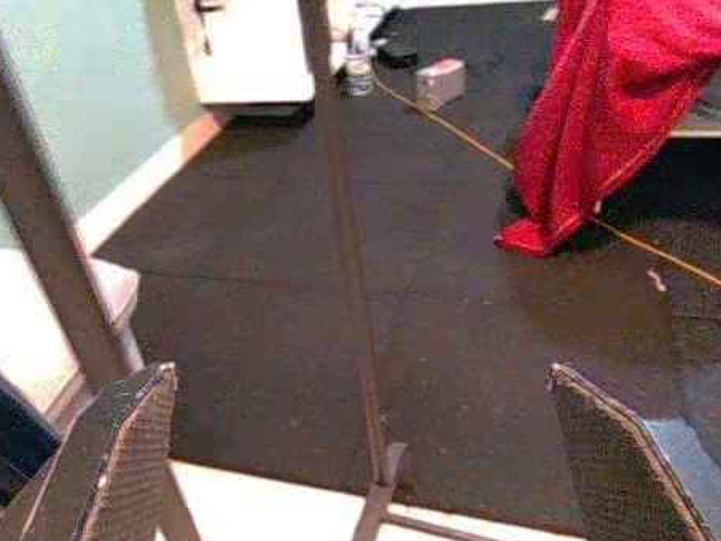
Question: What's the camera depth reading for point (572, 379)? (Unit: mm) Answer in JSON.
Answer: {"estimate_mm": 106}

Question: Which is farther from the spot the photo was taken from, point (688, 309) or point (93, 279)? Answer in JSON.
Answer: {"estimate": "point (688, 309)"}

Question: Point (282, 524) is how far from the camera? (Unit: mm) Answer in JSON.
Answer: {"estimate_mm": 833}

Question: How far is point (107, 416) from me, looking through this camera? (Unit: mm) Answer in JSON.
Answer: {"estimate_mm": 86}

Question: How far is point (682, 314) from me, looking through this camera? (Unit: mm) Answer in JSON.
Answer: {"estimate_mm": 1117}

